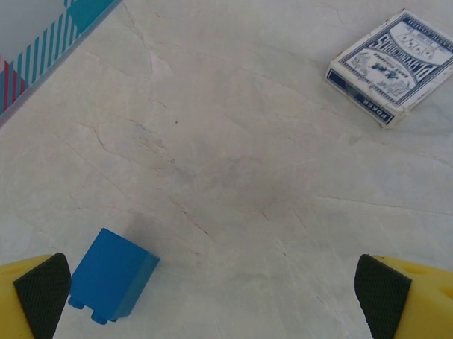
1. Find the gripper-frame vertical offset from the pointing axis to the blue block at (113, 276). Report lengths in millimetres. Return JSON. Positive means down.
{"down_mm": 55}
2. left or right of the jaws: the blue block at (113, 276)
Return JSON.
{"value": "left"}
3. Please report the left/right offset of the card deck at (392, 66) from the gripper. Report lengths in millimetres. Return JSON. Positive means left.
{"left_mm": -138}
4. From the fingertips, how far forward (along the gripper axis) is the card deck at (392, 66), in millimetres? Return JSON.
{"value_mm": 161}
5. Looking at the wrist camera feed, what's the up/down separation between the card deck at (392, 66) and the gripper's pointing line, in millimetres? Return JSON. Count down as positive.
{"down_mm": -40}
